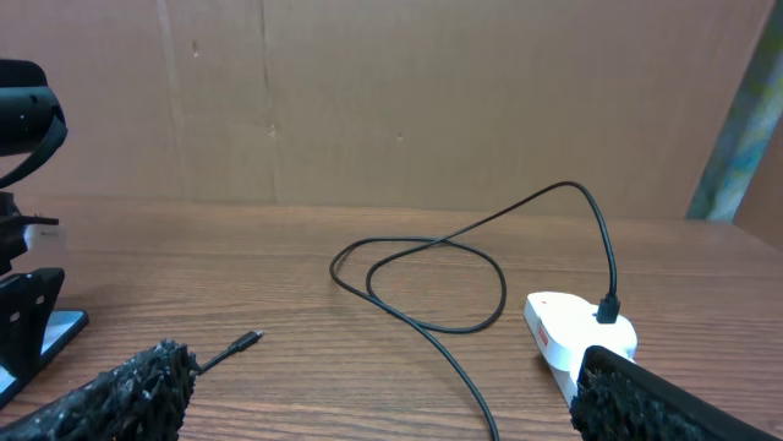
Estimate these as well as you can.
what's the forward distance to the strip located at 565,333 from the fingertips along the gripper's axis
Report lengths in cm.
Roughly 16.8 cm ahead of the tips.
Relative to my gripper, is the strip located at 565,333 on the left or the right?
Right, no doubt.
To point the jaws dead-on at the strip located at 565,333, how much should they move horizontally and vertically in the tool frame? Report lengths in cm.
Shift 13.5 cm right and 13.5 cm down.
